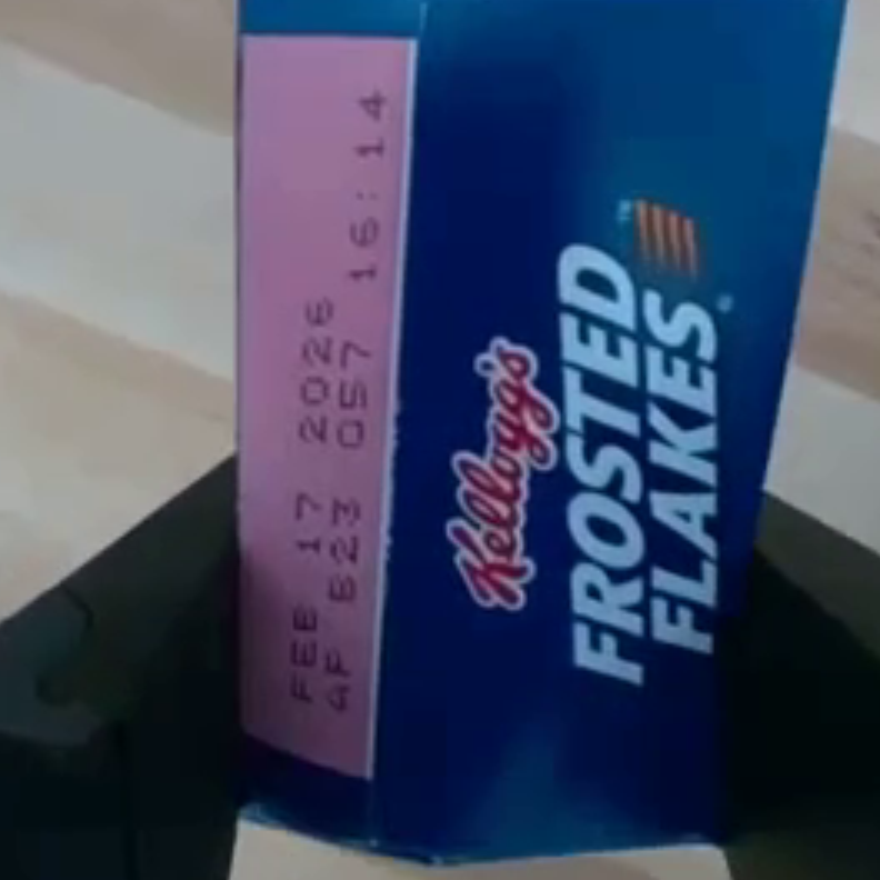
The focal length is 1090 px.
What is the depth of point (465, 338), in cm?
7.8
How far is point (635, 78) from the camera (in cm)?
7.5
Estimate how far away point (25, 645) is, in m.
0.067
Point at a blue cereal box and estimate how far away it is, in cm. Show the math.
Position in the image: (535, 108)
Edges: (240, 388), (776, 414)
Span in the image = sqrt((776 - 240)^2 + (414 - 388)^2) = 537 px
Real span: about 3.9 cm
Depth = focal length * real span / span in the image = 1090 * 3.9 / 537 = 7.9 cm
